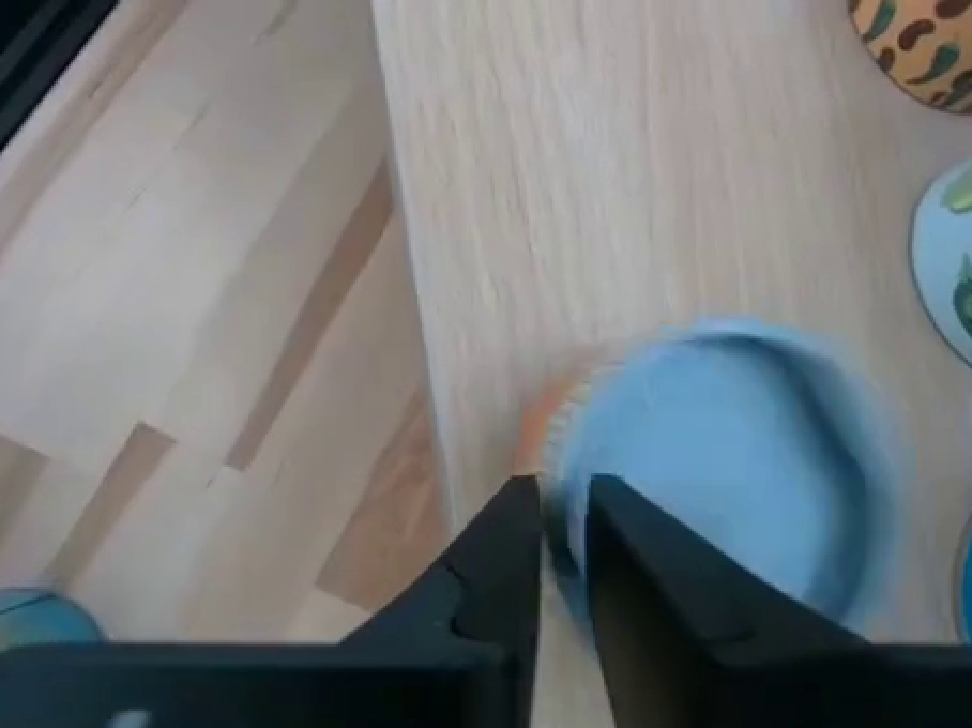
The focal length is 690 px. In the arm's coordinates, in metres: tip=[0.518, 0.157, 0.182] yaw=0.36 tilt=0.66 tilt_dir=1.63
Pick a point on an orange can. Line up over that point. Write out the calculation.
Orange can: at (551, 437)
Spot straight below the gripper: (430, 549)
Gap right in the picture ≈ -0.001 m
Gap up in the picture ≈ 0.012 m
Picture right, in the arm's axes = (cos(yaw), sin(yaw)) = (cos(0.36), sin(0.36)) = (0.936, 0.352)
Picture up, in the arm's axes = (-sin(yaw), cos(yaw)) = (-0.352, 0.936)
Move = gap right * picture right + gap up * picture up = -0.001 * (0.936, 0.352) + 0.012 * (-0.352, 0.936) = (-0.005, 0.011) m
Target = tip + move = (0.518, 0.157) + (-0.005, 0.011) = (0.513, 0.168) m
Distance to move = sqrt((-0.005)^2 + 0.011^2) = 0.012 m
Already lined up (within 0.02 m)? 0.012 < 0.02, so yes
